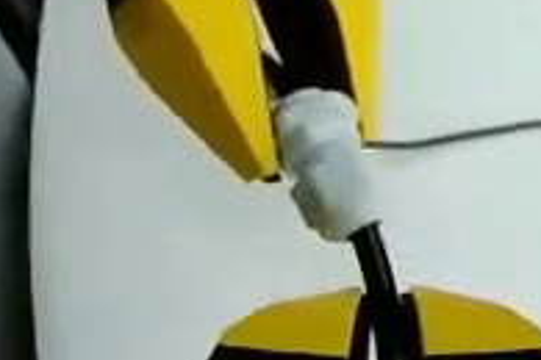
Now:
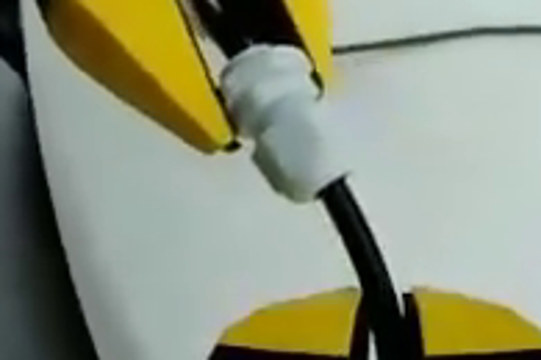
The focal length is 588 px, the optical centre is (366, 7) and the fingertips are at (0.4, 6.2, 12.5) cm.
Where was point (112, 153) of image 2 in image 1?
[100, 181]
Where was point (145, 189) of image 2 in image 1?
[123, 227]
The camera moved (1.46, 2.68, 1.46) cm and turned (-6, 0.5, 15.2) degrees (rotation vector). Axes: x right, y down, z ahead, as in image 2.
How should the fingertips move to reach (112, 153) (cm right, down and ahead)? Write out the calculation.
Same point in image 1: (100, 181)
Lens distortion: large, but it has little effect on this depth
Corrected for the turn = (100, 181) rotated by (6, -0.5, -15.2) degrees = (148, 179)
Disparity in x = 148 - 112 = 36 px
Pixels from centre = 148 - 366 = -218 px
Depth = (focal length * move right - pixels from centre * move ahead) / disparity = (588 * 1.46 - (-218) * 1.46) / 36 = (858.48 - (-318.28)) / 36 = 1176.76 / 36 = 32.7 cm
Right of the camera: about -15.6 cm
Down from the camera: about 9.0 cm
From the fingertips = (right, down, depth) - fingertips = (-15.6, 9.0, 32.7) - (0.4, 6.2, 12.5) = (-16.0, 2.8, 20.2) cm
Is that point where the fingertips would close? no
